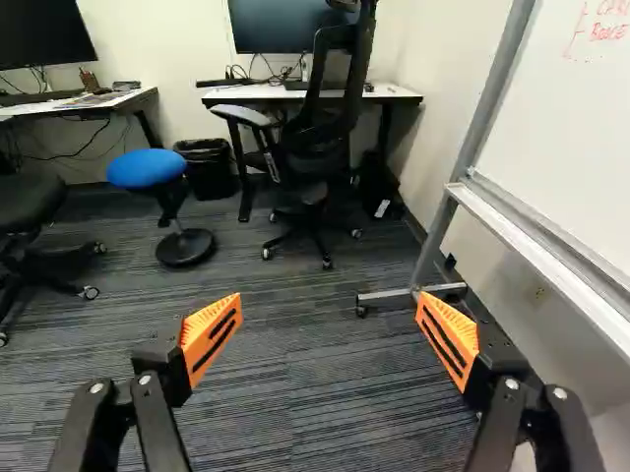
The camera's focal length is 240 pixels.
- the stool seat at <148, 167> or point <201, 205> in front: the stool seat at <148, 167>
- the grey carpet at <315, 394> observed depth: 86.6 cm
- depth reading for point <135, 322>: 107.7 cm
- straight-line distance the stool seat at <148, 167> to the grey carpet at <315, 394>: 113.7 cm
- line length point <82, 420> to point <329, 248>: 141.4 cm
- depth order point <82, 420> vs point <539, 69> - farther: point <539, 69>
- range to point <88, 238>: 150.9 cm
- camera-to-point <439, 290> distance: 112.1 cm
